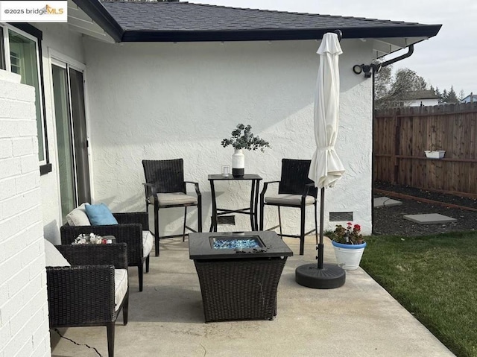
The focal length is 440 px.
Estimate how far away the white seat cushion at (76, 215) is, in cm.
395.3
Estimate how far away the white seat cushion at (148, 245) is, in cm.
424.4
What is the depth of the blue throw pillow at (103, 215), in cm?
418.0
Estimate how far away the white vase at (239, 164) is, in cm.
561.9
